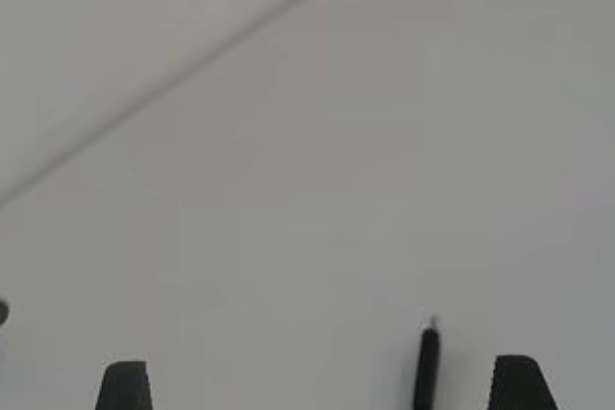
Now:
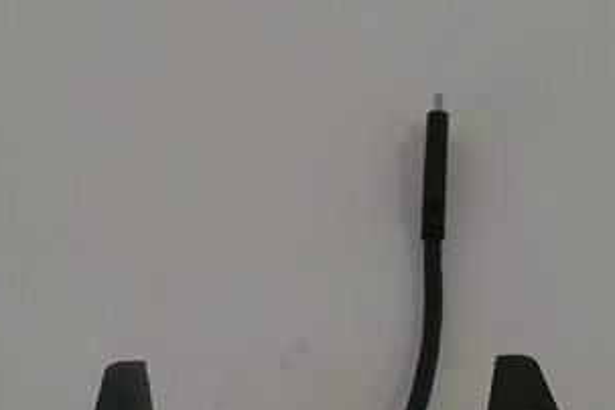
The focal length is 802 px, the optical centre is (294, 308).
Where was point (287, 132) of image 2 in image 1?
[311, 341]
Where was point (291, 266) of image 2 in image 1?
out of view
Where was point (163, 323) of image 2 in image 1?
out of view
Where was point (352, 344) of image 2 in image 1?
out of view
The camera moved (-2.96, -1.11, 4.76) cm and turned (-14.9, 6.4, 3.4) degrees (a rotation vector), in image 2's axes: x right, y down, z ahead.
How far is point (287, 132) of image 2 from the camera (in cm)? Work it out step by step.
In image 1: (311, 341)
Lens distortion: small
With the camera's turn undone = (311, 341) rotated by (14.9, -6.4, -3.4) degrees = (216, 131)
Parallax in x = 216 - 287 = -71 px
Pixels from centre = 216 - 294 = -78 px
Depth = (focal length * move right - pixels from centre * move ahead) / parallax = (802 * (-2.96) - (-78) * 4.76) / (-71) = (-2373.92 - (-371.28)) / (-71) = -2002.64 / (-71) = 28.2 cm
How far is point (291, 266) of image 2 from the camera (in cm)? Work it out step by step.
In image 1: out of view, so can't triangulate
Depth by eye ≈ 25.8 cm
